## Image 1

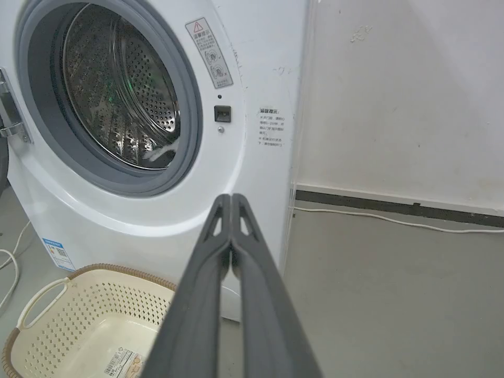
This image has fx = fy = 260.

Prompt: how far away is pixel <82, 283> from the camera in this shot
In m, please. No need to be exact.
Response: 0.53

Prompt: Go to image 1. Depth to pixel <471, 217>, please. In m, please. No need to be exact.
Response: 0.86

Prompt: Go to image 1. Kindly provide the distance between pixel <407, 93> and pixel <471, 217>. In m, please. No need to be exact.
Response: 0.45

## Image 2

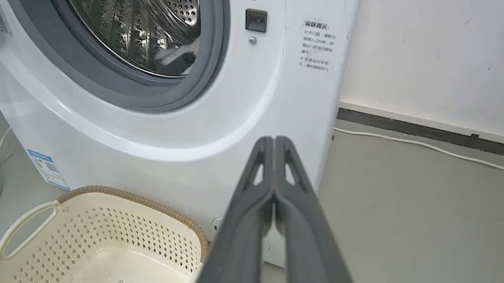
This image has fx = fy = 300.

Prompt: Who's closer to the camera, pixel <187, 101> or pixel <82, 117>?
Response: pixel <187, 101>

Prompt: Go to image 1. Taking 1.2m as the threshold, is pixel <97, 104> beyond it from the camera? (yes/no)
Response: No.

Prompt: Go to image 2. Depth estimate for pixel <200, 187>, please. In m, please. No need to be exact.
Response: 0.51

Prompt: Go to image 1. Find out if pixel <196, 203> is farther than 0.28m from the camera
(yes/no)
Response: Yes.

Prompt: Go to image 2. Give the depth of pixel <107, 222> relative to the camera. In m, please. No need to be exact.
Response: 0.61

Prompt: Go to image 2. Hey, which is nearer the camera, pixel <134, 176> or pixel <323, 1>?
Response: pixel <323, 1>

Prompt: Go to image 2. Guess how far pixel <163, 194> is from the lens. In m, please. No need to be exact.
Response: 0.57

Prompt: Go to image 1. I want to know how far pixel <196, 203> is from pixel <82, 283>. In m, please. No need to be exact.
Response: 0.34

